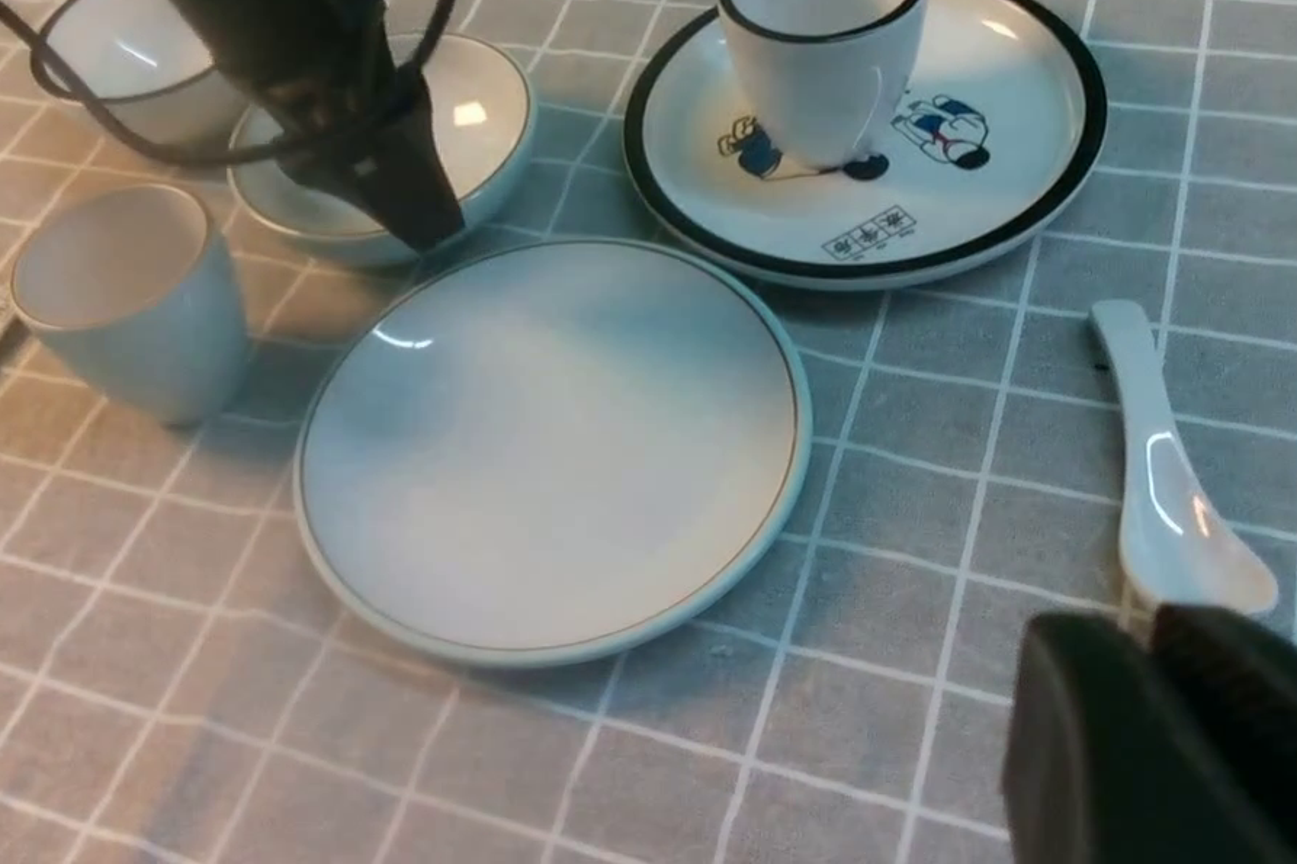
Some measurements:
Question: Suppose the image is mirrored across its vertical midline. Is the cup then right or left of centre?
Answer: right

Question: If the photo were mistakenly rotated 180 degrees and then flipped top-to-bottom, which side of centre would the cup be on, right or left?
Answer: right

